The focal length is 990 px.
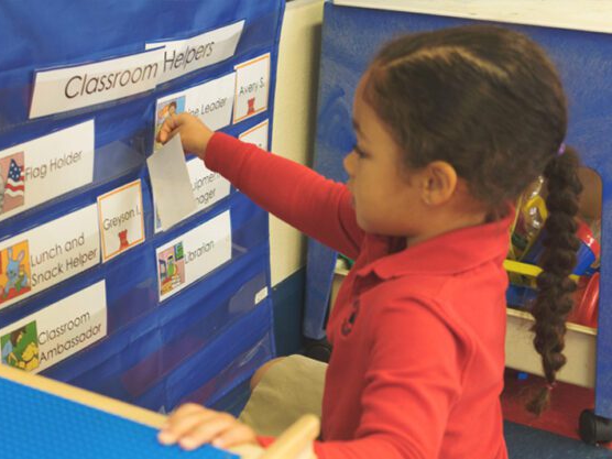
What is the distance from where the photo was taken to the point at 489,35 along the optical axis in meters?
0.99

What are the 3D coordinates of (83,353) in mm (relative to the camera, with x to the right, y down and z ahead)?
(-311, 174, 1369)

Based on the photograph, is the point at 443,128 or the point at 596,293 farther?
the point at 596,293

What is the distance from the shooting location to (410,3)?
1763mm

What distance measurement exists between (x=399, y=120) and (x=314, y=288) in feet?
3.40

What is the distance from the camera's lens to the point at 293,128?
1860 millimetres

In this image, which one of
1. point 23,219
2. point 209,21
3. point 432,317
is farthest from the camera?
point 209,21

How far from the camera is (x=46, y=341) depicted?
1.29m

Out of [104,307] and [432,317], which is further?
[104,307]

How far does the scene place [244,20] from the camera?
1.52 m

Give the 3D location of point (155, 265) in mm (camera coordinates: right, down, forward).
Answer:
(-227, 55, 1486)

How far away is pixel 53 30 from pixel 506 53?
0.53 metres

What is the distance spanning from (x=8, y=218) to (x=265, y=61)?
1.97 feet

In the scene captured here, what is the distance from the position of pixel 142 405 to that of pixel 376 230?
64cm

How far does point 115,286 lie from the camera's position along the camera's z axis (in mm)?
1403

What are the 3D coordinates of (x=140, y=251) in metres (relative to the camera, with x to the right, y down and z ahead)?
(-0.24, 0.03, 1.44)

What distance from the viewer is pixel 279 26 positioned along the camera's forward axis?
163 cm

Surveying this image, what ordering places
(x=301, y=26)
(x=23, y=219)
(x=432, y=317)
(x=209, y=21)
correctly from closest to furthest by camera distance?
(x=432, y=317), (x=23, y=219), (x=209, y=21), (x=301, y=26)

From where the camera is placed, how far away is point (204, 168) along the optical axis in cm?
154

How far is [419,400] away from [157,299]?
0.71m

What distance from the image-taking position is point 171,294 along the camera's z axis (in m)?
1.55

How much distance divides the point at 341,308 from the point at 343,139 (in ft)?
2.58
